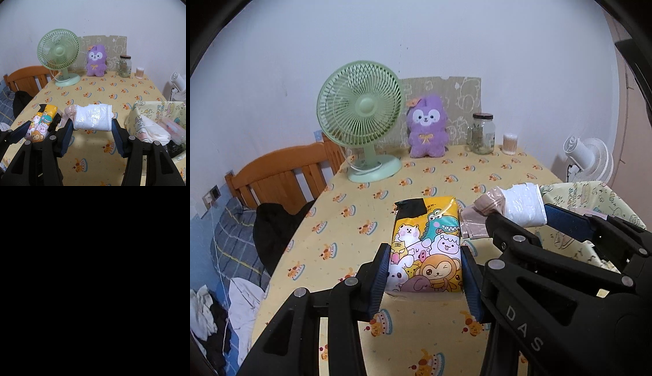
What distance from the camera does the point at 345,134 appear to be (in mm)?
365

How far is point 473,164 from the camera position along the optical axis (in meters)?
0.526

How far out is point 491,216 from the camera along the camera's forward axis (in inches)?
4.69

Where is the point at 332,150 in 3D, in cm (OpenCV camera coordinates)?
(-36.3, -21.0, 62.6)

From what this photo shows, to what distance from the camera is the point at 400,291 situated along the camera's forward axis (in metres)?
0.096

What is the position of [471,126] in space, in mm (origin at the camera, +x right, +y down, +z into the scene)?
(167, -263, 563)

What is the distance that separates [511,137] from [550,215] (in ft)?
1.751

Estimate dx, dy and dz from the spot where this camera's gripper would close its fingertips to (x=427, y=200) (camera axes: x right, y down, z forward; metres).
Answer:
(0.003, -0.036, 0.002)

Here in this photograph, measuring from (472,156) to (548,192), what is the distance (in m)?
0.398

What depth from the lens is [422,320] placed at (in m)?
0.182

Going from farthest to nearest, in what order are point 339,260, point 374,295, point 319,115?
point 319,115
point 339,260
point 374,295

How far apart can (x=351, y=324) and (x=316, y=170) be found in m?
0.791

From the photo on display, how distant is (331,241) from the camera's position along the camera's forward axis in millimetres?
304

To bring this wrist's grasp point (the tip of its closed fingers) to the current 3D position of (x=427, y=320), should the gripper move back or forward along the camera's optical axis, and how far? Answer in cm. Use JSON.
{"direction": "forward", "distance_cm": 5.2}

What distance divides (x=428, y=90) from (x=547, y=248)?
2.029ft

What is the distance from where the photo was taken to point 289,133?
1.906 ft

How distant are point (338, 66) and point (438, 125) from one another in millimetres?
453

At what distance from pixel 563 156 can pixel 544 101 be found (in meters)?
0.333

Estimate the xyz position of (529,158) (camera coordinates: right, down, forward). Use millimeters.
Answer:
(387, -160, 551)

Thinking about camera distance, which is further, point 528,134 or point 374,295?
point 528,134

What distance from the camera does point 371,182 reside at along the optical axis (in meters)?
0.482

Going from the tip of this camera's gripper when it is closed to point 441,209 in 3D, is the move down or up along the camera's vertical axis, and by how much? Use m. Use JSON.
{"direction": "up", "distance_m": 0.030}

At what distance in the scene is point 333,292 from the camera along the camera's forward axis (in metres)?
0.064

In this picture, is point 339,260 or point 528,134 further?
point 528,134

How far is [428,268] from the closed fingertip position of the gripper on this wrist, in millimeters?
31

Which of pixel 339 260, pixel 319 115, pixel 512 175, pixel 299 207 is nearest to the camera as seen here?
pixel 339 260
